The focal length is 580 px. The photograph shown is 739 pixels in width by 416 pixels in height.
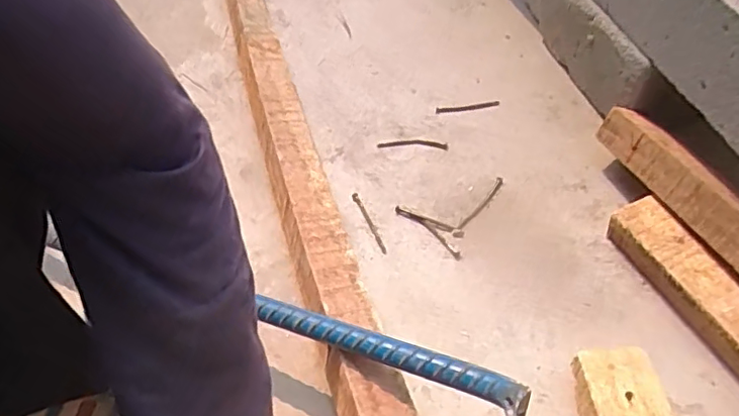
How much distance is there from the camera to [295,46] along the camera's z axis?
31.81 inches

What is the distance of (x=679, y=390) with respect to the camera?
17.91 inches

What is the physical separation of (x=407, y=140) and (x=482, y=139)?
8.4 cm

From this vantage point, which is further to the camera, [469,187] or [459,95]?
[459,95]

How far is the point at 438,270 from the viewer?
555 millimetres

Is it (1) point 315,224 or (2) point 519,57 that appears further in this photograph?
(2) point 519,57

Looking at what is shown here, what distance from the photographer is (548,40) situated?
0.75 m

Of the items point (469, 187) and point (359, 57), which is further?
point (359, 57)

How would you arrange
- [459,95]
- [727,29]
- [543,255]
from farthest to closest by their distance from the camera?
[459,95] → [543,255] → [727,29]

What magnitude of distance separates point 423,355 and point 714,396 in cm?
24.2

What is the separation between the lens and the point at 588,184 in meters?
0.60

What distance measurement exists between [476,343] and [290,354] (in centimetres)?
16.3

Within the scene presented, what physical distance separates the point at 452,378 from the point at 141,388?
20.3cm

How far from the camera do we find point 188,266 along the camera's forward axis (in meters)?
0.26

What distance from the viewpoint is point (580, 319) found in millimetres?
504

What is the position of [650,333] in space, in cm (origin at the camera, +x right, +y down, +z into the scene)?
(23.6, 10.6, 48.4)

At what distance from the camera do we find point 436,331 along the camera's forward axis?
1.683 ft

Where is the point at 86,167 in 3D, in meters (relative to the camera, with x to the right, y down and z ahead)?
(-0.107, -0.015, 0.223)

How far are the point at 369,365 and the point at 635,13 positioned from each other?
1.405 feet

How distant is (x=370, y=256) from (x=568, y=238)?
19.2 centimetres

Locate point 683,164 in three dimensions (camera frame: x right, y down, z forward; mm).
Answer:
(282, -39, 514)

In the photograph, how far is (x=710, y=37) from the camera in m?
0.47

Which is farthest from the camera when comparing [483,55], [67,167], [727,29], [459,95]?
[483,55]
